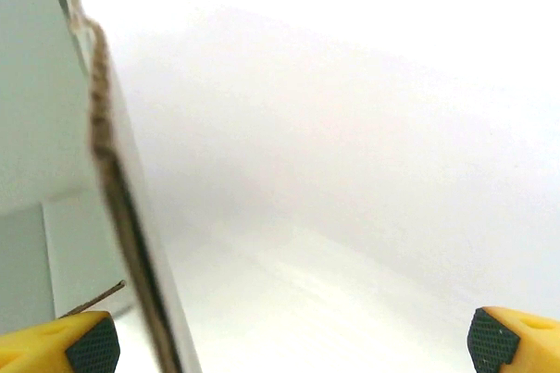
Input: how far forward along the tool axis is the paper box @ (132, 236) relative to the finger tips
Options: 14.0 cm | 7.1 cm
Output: 14.0 cm
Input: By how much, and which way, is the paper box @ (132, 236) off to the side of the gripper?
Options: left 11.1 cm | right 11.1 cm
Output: left 11.1 cm
